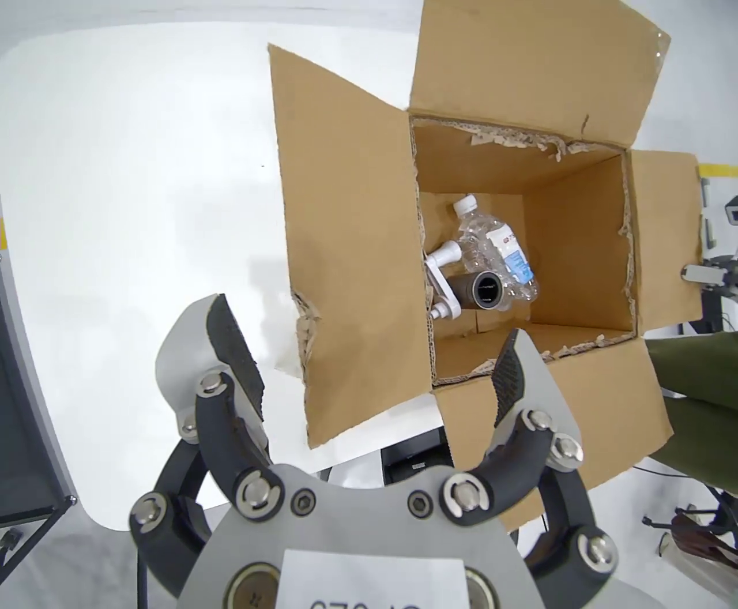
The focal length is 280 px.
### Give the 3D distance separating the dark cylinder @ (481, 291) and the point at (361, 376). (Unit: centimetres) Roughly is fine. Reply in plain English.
roughly 27 cm

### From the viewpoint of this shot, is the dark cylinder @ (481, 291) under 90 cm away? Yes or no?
Yes

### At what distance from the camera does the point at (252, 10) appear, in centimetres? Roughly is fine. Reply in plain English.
That's 40 cm.

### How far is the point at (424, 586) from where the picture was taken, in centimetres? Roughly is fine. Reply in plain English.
4 cm.

